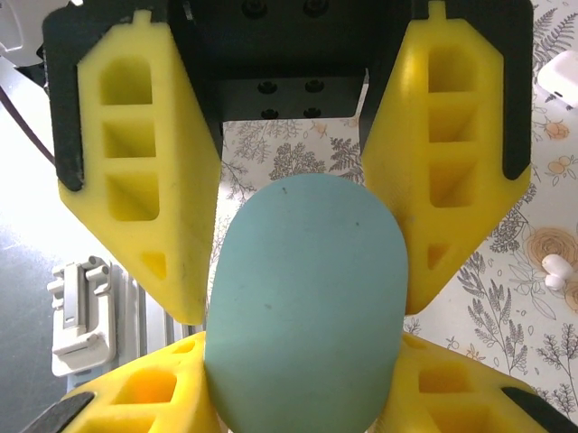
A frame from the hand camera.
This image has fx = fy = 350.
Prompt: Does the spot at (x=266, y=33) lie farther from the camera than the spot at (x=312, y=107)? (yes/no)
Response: no

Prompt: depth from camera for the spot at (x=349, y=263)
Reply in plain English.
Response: It's about 6.9cm away.

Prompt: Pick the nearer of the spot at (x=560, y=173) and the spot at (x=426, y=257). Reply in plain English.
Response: The spot at (x=426, y=257) is closer to the camera.

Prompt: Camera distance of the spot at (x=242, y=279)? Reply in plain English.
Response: 7.0cm or so.

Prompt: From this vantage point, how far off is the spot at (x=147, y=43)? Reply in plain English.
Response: I'd estimate 7.1cm.

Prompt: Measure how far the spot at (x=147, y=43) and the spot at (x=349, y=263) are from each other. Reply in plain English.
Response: That's roughly 6.0cm.

